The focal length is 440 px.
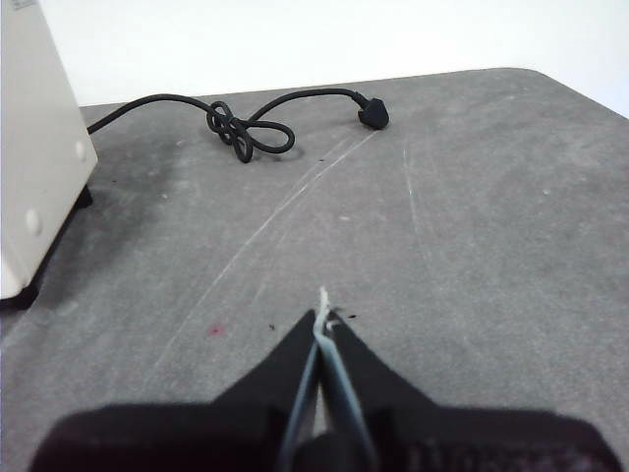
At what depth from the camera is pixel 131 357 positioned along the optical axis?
0.877ft

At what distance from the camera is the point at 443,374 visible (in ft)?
0.81

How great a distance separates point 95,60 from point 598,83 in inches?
31.25

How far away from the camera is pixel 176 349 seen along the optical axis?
0.27 meters

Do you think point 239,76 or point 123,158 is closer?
point 123,158

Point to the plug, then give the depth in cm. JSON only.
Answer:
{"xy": [372, 112], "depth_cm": 52.8}

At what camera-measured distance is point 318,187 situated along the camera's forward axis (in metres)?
0.43

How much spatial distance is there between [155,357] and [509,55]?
690mm

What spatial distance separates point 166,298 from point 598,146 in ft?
1.47

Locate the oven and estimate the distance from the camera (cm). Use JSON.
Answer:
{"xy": [34, 147], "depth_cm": 31.5}

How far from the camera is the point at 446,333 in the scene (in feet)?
0.88

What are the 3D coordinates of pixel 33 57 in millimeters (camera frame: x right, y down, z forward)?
(-213, -131, 327)

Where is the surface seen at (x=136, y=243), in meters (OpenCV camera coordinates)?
(-0.153, 0.007, 0.366)

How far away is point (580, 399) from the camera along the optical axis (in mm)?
230

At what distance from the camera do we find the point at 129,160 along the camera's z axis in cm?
50.3

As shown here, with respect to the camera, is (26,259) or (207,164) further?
(207,164)

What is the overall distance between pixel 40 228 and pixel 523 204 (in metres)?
0.38

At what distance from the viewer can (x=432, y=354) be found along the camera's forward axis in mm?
257

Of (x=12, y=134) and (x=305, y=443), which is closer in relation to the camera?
(x=305, y=443)
